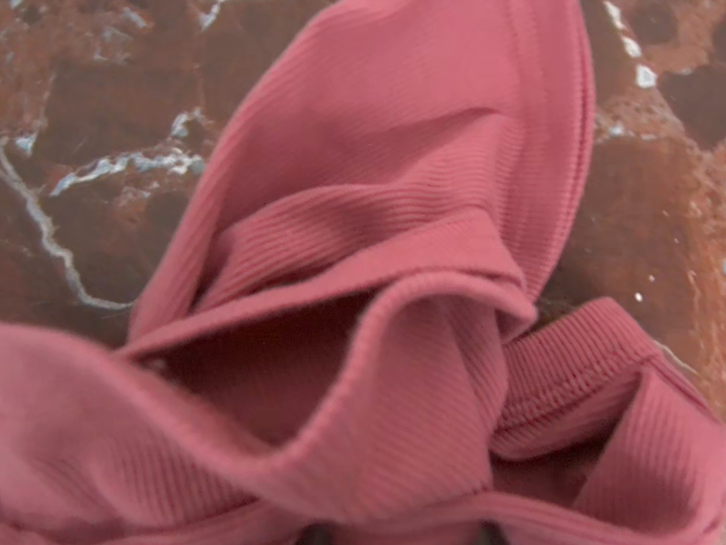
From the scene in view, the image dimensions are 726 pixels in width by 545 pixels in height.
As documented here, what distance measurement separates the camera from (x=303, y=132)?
0.409 feet

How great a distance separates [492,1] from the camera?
12.5 cm

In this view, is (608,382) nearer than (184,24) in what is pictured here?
Yes

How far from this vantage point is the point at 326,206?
0.371 ft

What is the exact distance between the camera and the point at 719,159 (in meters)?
0.128

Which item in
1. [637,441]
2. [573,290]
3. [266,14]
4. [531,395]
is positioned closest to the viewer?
[637,441]

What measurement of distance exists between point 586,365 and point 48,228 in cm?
17.7

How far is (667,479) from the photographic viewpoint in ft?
0.279

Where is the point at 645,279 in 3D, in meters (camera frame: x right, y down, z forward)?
(0.085, 0.002, 0.130)

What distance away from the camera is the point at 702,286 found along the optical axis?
0.127 meters

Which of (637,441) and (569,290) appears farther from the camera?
(569,290)

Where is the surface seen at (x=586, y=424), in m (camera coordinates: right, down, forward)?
(0.055, 0.035, 0.107)

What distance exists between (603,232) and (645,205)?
0.015m

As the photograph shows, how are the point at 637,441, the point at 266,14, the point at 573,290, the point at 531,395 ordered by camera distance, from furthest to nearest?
the point at 266,14 → the point at 573,290 → the point at 531,395 → the point at 637,441

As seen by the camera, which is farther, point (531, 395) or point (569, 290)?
point (569, 290)

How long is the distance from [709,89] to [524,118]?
5.9cm

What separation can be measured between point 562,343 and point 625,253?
0.131 feet

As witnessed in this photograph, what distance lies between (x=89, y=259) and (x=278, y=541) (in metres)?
0.118

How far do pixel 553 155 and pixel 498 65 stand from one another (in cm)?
2.8

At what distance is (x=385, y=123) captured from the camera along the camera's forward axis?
128 mm

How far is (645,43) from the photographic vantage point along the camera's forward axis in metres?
0.135

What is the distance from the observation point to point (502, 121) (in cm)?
12.7

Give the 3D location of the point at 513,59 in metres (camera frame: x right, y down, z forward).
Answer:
(0.042, -0.055, 0.127)
